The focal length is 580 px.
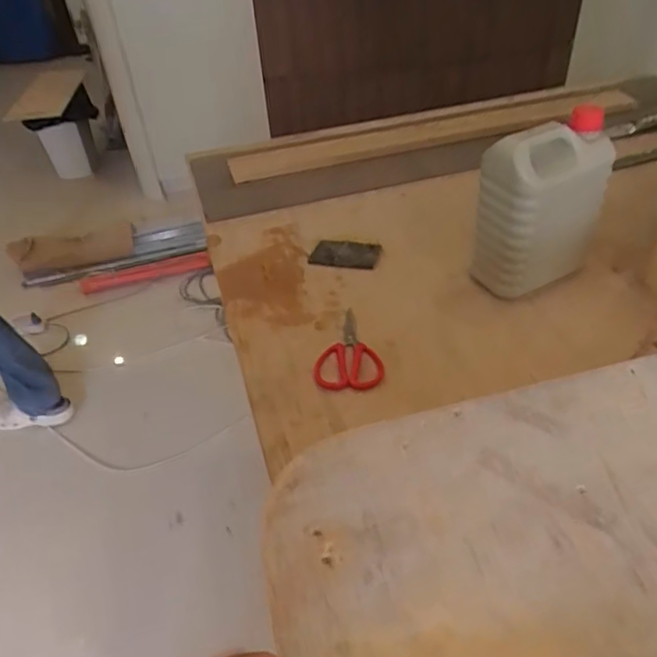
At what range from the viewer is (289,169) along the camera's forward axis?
1.242 meters

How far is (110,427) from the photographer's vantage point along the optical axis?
180.1 centimetres

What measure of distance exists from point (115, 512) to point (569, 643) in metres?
1.655

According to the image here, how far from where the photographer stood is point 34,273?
2.206m

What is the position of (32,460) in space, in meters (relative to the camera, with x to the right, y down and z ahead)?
(-0.872, 0.389, 1.720)

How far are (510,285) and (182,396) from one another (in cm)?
125.6

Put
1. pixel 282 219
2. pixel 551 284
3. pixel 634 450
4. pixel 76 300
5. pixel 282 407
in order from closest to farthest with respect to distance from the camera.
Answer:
pixel 634 450 → pixel 282 407 → pixel 551 284 → pixel 282 219 → pixel 76 300

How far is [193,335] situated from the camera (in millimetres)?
2086

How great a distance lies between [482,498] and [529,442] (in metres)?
0.055

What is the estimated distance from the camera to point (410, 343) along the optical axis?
0.827 meters

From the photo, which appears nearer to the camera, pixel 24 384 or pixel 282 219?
pixel 282 219

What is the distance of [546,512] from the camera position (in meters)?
0.349

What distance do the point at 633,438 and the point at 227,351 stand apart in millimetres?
1635

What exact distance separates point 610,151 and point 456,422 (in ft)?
2.014

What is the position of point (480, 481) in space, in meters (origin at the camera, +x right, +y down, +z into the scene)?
(0.096, 0.097, 0.370)

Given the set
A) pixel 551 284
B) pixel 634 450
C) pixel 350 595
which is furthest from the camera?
pixel 551 284

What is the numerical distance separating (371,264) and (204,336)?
3.974ft

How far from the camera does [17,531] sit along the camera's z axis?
1.742 meters

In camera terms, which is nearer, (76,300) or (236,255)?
(236,255)

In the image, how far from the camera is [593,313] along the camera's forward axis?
0.855 metres

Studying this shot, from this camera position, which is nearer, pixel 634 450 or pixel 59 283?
pixel 634 450

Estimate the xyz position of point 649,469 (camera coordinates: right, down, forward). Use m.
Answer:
(0.201, 0.088, 0.365)

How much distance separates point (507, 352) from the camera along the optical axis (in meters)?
0.829
